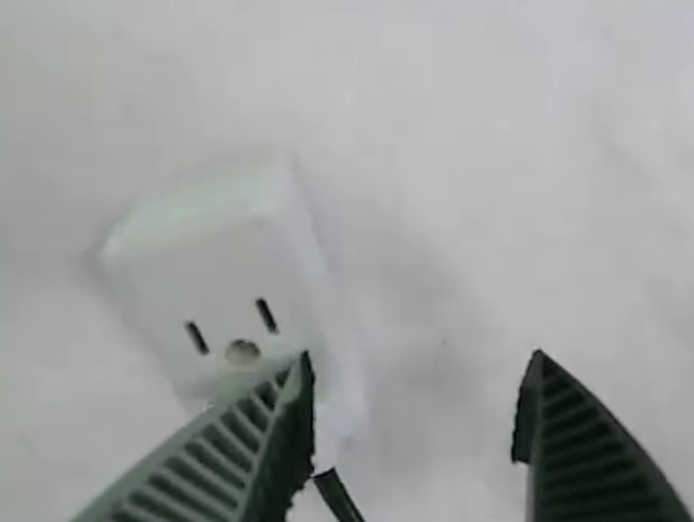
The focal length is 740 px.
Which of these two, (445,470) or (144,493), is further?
(445,470)

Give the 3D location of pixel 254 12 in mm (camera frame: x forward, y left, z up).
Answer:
(97, 12, 33)

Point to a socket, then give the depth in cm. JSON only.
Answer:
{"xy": [225, 284], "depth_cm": 12.0}

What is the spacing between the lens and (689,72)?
102mm

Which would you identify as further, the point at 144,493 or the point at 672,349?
the point at 672,349

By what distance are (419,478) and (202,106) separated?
0.08 metres

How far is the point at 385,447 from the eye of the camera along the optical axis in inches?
5.50

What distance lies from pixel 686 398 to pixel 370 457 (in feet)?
0.19

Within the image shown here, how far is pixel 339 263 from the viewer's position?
0.12 metres

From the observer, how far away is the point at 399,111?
0.342 ft

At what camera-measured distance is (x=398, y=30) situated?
9.8 cm

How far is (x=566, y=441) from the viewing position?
0.10 meters

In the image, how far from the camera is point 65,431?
137 mm

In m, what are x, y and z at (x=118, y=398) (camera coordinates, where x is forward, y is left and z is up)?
(0.134, 0.041, -0.025)

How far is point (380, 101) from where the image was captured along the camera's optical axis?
103 mm

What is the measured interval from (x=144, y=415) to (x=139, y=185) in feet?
0.15

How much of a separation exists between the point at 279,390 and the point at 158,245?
1.18 inches
